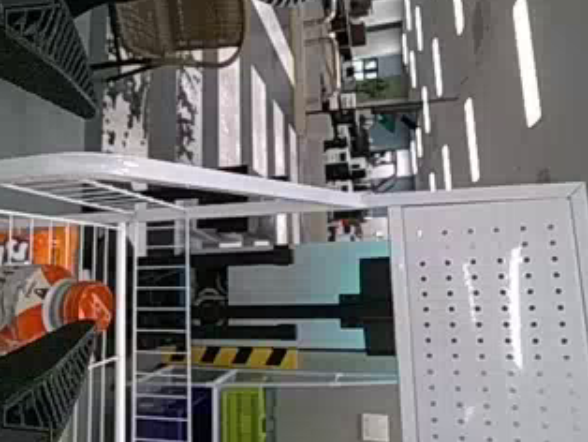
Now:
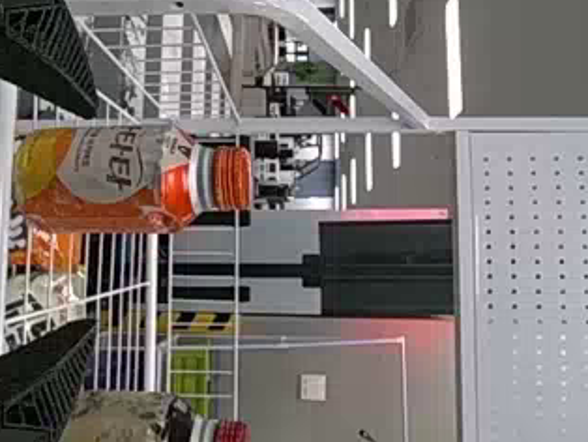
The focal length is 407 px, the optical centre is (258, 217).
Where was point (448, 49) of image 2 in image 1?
[520, 53]
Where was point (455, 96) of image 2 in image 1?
[532, 103]
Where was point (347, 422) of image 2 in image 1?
out of view
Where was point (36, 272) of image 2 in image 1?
hidden
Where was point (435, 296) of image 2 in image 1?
hidden
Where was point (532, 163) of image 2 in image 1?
[470, 235]
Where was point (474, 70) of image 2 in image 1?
[551, 72]
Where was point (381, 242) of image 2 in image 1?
hidden
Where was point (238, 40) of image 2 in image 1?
[300, 69]
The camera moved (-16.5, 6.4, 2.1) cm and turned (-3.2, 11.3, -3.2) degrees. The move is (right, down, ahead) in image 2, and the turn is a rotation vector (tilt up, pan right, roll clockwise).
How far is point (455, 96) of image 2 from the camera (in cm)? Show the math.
Same point in image 1: (532, 103)
Lens distortion: small
Corrected for the turn = (532, 103) rotated by (3.2, -11.3, 3.2) degrees = (437, 103)
Shift in x = 437 − 455 = -18 px
Pixels from centre = 437 − 258 = 179 px
Depth = (focal length × move right − pixels from centre × move ahead) / shift = (407 × (-16.5) − 179 × 2.1) / (-18) = (-6715.5 − 375.9) / (-18) = -7091.4 / (-18) = 394.0 cm
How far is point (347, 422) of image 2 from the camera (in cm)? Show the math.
Same point in image 1: out of view, so can't triangulate
Depth by eye ≈ 197.6 cm
